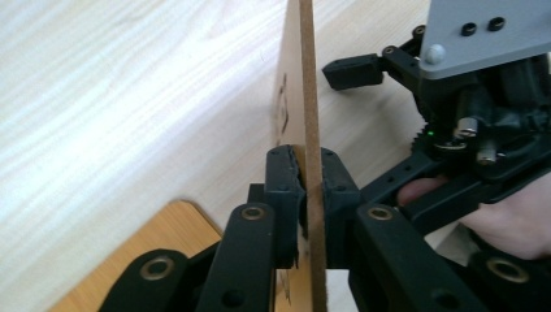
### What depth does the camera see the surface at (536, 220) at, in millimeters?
Estimated at 149 millimeters.

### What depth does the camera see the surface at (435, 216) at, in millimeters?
Estimated at 129 millimeters.

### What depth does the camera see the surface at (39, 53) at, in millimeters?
Estimated at 218 millimeters.

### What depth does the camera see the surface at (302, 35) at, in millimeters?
Estimated at 91 millimeters.

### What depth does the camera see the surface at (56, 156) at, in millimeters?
Estimated at 206 millimeters.

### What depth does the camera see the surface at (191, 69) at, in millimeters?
Estimated at 226 millimeters.

